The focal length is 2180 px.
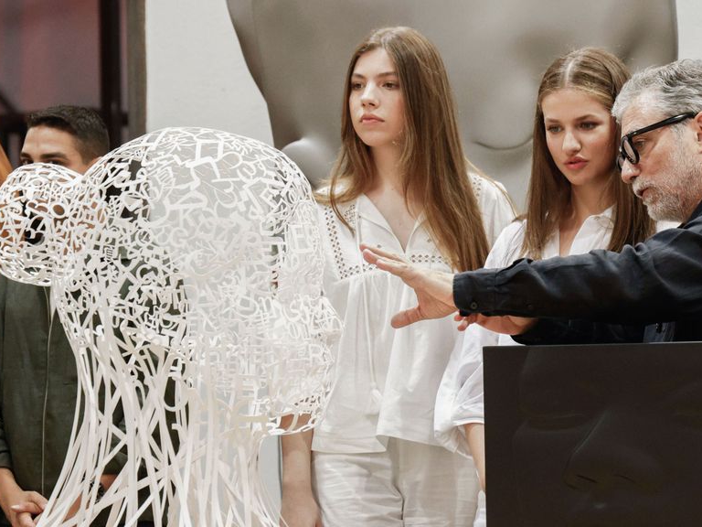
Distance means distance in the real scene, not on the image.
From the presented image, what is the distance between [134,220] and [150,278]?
90 millimetres

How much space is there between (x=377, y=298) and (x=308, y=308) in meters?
1.37

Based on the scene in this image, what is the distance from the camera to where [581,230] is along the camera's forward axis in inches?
175

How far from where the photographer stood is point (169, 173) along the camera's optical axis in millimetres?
3272

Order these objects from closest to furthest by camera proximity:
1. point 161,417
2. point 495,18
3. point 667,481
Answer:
point 667,481 < point 161,417 < point 495,18

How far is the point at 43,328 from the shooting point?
4.85m

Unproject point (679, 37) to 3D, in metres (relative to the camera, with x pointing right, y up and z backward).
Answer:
(0.90, 0.62, -5.93)

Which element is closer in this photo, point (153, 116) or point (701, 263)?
point (701, 263)

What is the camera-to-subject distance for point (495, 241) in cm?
482

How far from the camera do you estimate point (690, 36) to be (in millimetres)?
5924

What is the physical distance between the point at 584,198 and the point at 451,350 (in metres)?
0.46

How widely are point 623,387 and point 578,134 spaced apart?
1.76 metres

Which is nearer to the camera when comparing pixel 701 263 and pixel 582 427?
pixel 582 427

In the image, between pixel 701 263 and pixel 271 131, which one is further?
pixel 271 131

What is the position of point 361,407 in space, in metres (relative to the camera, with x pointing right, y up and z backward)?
(0.02, -0.31, -4.62)

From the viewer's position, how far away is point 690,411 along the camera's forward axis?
2.68 metres

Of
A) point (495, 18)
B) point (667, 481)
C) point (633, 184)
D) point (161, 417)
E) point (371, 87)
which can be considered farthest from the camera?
point (495, 18)

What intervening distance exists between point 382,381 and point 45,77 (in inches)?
81.3

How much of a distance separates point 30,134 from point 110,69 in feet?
2.46

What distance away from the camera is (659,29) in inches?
233

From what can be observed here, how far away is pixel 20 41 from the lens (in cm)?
637

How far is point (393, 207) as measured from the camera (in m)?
4.93

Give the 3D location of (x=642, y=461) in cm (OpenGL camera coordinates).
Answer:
(36, -24, -269)
